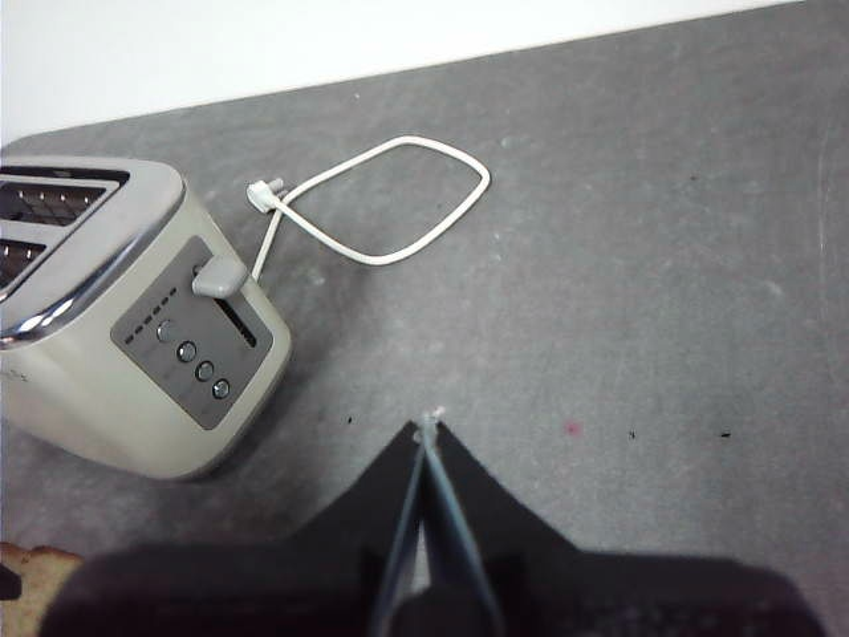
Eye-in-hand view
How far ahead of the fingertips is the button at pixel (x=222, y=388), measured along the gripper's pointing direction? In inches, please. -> Approx. 9.6 in.
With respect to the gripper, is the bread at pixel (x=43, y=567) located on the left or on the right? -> Left.
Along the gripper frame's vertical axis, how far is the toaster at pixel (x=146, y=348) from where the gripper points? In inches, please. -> Down 2.8 in.
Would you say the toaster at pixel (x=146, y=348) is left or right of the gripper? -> Left.
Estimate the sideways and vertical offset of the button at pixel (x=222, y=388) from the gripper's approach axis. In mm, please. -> Left 143 mm / down 119 mm.
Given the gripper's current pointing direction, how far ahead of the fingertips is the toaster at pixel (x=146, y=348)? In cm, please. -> Approx. 20.5 cm.
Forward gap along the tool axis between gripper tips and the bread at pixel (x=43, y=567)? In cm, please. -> Approx. 18.4 cm.
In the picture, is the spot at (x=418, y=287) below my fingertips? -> No.
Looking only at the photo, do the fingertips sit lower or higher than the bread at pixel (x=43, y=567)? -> Higher.
